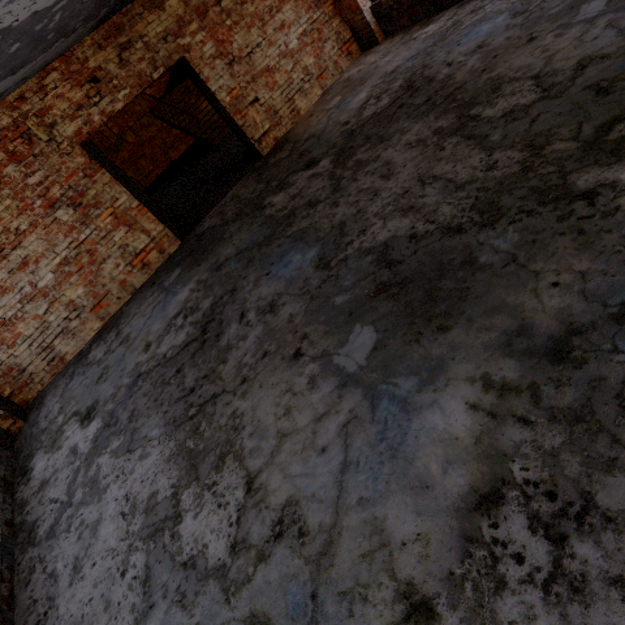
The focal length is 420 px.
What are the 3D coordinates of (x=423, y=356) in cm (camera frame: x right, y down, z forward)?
(71, 27, 265)

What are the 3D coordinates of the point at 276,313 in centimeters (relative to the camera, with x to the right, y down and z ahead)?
(-34, 0, 406)

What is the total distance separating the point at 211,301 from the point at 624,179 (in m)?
4.21

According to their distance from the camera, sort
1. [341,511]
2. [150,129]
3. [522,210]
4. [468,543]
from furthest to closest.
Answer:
[150,129]
[522,210]
[341,511]
[468,543]

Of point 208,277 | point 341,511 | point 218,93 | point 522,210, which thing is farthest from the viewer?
point 218,93

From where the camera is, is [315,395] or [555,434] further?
[315,395]

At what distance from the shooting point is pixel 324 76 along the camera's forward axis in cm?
868

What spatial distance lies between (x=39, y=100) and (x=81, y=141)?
0.72 m

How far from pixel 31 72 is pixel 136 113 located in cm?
1011

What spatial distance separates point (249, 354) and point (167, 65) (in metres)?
5.87

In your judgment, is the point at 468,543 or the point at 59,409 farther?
the point at 59,409

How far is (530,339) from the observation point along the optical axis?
2.27m

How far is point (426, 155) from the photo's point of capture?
426cm

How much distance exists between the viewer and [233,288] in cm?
502

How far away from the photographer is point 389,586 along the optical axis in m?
1.96

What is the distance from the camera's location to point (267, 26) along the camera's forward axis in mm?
7769

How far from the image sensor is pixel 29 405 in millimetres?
6774

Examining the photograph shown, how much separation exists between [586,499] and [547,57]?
4308 mm

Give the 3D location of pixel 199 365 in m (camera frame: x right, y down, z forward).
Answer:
(-1.14, 0.52, 4.32)

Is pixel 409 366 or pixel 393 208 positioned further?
pixel 393 208

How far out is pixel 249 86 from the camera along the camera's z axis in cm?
781

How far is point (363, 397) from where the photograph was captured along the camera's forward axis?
2734mm

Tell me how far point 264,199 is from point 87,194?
2.88 metres
